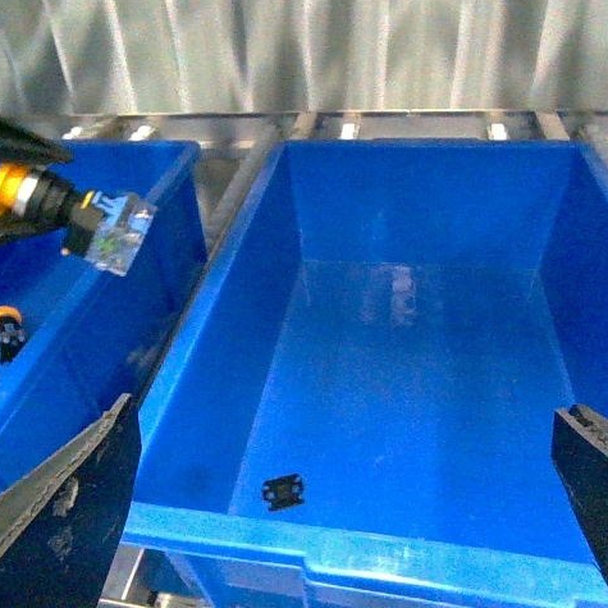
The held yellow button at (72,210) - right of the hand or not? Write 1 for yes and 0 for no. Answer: 0
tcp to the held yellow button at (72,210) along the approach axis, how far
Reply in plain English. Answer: That'd be 6.0 inches.
